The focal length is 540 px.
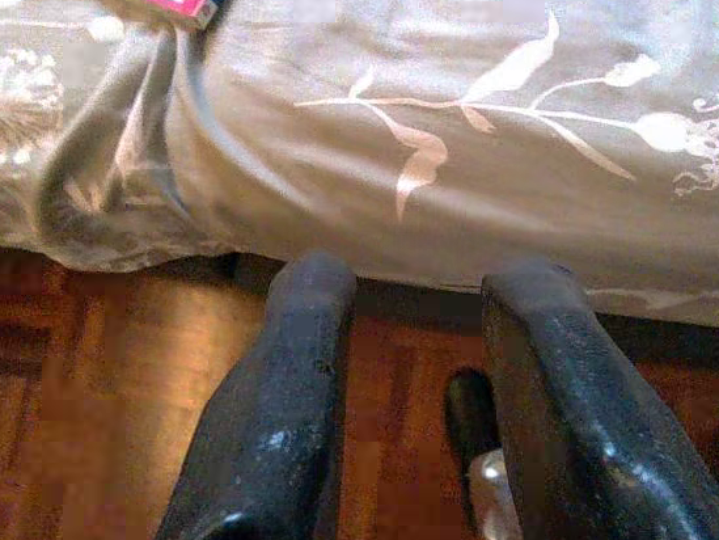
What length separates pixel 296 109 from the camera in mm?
332

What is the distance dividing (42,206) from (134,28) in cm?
14.8

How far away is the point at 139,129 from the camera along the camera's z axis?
352 mm

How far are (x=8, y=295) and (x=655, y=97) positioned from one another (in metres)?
0.91

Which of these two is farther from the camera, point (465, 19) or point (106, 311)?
point (106, 311)

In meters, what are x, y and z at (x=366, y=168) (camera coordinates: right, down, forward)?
(0.005, -0.064, 0.328)

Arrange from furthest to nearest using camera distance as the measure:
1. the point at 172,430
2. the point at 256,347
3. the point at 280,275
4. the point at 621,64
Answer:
the point at 172,430 → the point at 621,64 → the point at 280,275 → the point at 256,347

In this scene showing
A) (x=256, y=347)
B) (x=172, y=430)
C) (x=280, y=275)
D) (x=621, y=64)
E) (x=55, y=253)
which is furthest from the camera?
(x=172, y=430)

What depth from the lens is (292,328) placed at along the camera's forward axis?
0.07m

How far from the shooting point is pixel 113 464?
2.497 ft

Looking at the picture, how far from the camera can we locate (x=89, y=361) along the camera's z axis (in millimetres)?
789

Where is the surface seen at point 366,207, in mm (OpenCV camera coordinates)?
(5, -40, 339)

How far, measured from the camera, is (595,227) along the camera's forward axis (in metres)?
0.32

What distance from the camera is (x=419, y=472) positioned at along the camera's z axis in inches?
27.29

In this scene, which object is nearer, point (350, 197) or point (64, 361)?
point (350, 197)

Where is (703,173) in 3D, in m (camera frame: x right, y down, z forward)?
(0.195, -0.054, 0.283)

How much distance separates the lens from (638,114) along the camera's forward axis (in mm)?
290

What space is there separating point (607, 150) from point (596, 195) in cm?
2.8

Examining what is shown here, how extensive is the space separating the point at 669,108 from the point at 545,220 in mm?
94

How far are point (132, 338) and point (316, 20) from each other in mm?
598

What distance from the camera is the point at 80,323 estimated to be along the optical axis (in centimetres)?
80.2

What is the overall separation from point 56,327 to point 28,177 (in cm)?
50.7
